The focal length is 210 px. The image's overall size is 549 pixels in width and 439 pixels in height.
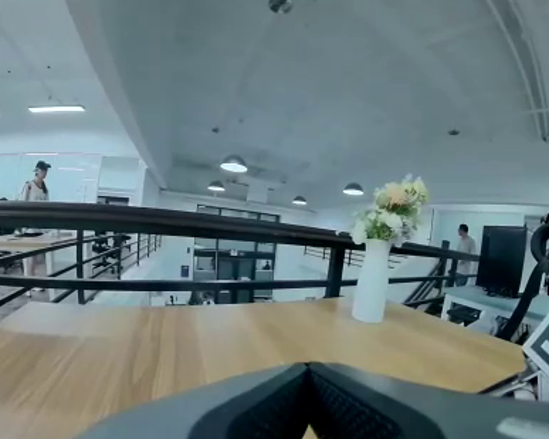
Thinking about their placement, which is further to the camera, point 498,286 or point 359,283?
point 498,286

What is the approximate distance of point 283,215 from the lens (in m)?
7.062

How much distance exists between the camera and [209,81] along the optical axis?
125.80 inches

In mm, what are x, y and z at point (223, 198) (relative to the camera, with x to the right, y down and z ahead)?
(-1582, -676, 6721)

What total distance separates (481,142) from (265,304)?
203.41 inches

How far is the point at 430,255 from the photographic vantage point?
1.225 m

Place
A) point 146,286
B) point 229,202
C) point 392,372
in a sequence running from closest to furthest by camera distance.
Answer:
point 392,372 → point 146,286 → point 229,202

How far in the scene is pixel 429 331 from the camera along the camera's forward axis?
1.441 ft

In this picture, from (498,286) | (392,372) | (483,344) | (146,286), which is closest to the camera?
(392,372)

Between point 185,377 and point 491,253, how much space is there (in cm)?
187.7

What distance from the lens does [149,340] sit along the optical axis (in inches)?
13.67

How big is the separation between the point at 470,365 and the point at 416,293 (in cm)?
381.0

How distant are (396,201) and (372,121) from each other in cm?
413.3

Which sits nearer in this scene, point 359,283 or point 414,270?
point 359,283

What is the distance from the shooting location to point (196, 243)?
6988mm

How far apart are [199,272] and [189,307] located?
7.079 meters

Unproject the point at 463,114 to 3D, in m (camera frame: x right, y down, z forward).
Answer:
(3.189, -2.033, 2.823)

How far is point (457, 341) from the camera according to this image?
14.49 inches

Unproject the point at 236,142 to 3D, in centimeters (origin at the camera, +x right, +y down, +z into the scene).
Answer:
(-90.7, -180.3, 503.9)

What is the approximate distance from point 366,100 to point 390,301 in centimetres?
373.4

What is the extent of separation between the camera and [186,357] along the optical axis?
1.024ft

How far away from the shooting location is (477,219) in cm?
364.3

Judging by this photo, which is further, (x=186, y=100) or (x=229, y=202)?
(x=229, y=202)
